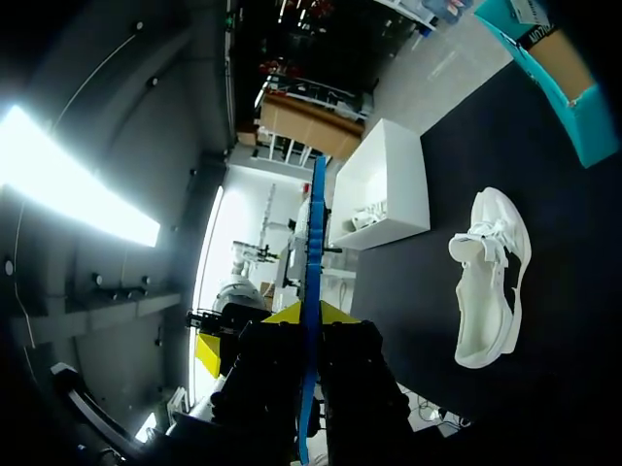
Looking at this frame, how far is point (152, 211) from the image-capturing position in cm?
295.3

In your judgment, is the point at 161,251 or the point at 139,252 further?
the point at 161,251

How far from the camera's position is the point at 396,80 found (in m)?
2.17

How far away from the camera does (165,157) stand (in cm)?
293.3

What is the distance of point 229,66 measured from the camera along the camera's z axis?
261.4cm

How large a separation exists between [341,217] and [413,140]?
37.4cm

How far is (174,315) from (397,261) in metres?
5.35

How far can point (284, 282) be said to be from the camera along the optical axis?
2.86m

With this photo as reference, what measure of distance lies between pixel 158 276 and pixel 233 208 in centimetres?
247.5

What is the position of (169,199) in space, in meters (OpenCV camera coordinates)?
(-3.003, -0.620, 3.543)

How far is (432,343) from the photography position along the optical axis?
34.1cm

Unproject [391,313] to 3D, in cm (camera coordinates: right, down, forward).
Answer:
(22.4, 24.0, 52.2)

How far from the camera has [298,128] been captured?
3270 mm

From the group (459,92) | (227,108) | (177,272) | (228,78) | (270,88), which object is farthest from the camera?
(177,272)

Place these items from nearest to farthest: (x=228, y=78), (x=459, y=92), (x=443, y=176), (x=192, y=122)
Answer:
(x=443, y=176) < (x=459, y=92) < (x=228, y=78) < (x=192, y=122)

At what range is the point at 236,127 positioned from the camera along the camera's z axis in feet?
14.15

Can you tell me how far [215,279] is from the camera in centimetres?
439.5

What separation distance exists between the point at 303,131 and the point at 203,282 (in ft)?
13.07

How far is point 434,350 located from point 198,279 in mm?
4990

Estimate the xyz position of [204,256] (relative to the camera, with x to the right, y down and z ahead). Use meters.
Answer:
(-2.551, 0.657, 4.367)

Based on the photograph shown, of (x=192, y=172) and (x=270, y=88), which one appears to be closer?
(x=270, y=88)

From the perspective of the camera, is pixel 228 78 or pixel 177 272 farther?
pixel 177 272

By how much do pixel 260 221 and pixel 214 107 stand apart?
2.90 m
